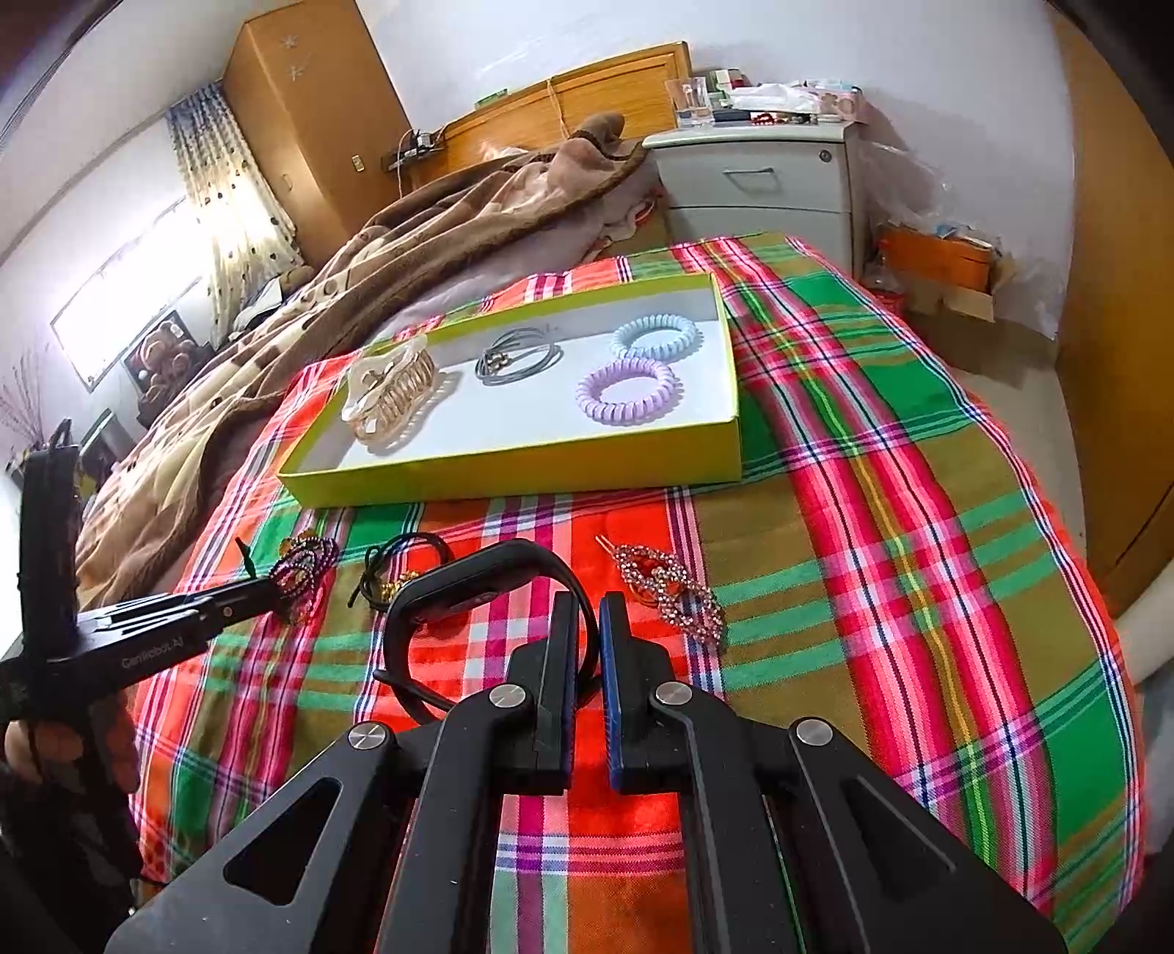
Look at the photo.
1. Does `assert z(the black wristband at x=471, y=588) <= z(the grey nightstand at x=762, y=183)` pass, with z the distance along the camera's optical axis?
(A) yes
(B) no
(A)
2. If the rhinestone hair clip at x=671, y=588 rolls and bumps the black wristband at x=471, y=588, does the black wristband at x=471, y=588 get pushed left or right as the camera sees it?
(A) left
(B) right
(A)
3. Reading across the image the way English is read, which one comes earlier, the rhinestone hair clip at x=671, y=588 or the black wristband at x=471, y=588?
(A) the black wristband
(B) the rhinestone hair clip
(A)
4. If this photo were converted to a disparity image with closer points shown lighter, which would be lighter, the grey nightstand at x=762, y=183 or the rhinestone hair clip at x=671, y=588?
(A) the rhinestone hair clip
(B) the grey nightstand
(A)
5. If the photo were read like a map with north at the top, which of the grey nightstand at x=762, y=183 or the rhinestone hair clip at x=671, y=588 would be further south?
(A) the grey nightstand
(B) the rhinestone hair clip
(B)
